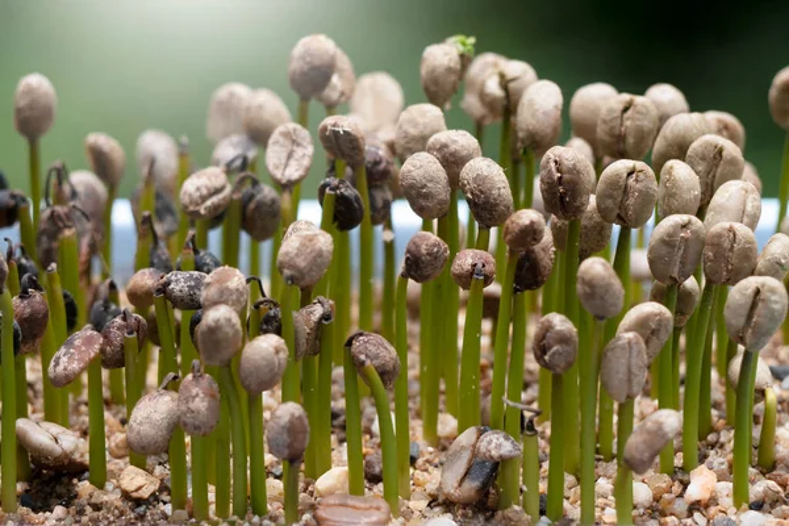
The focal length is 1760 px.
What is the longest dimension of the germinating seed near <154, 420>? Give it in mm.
12 millimeters

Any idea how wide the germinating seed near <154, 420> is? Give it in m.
0.006 meters

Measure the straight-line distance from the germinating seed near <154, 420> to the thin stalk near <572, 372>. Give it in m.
0.064 meters

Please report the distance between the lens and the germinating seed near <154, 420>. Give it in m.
0.247 meters

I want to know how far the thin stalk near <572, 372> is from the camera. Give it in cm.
26.6 centimeters

